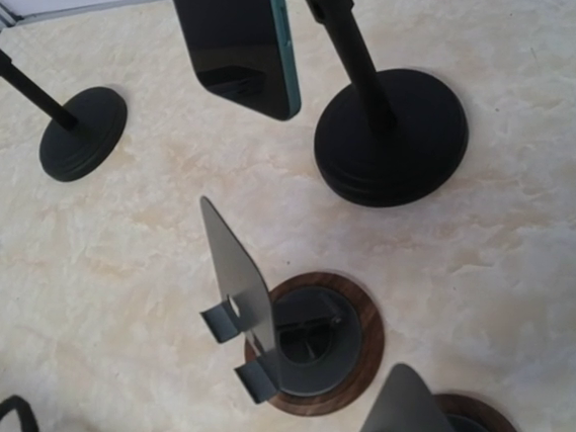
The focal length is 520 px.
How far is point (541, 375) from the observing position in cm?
26.4

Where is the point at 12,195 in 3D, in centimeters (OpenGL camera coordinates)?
(-31.0, 2.3, -54.2)

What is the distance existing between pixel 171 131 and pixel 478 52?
279mm

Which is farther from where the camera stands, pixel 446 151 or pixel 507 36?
pixel 507 36

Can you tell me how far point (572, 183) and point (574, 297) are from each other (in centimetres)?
7.6

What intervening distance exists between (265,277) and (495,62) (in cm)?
23.6

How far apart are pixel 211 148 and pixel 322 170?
0.116 metres

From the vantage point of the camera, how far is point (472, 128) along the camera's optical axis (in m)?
0.350

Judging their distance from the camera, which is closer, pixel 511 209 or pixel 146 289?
pixel 511 209

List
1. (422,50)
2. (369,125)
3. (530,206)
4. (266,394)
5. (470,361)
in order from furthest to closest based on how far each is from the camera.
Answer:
(422,50) → (369,125) → (530,206) → (470,361) → (266,394)

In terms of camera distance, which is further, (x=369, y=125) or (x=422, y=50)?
(x=422, y=50)

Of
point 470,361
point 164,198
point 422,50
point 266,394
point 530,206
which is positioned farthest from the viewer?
point 164,198

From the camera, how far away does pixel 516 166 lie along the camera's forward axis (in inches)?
12.77

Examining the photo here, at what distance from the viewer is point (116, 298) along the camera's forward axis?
1.350ft

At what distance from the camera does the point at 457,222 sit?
0.325m

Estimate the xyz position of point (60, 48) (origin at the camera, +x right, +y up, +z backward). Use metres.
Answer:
(-0.309, 0.228, -0.651)

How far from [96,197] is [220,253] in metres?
0.272

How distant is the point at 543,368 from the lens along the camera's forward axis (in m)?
0.265

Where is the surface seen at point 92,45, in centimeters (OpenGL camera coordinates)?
(-24.7, 21.7, -61.5)

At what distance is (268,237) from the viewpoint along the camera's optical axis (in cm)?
37.8

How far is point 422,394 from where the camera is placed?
16.2 centimetres

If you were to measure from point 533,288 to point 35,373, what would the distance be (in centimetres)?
39.8

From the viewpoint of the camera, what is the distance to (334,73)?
42.5cm
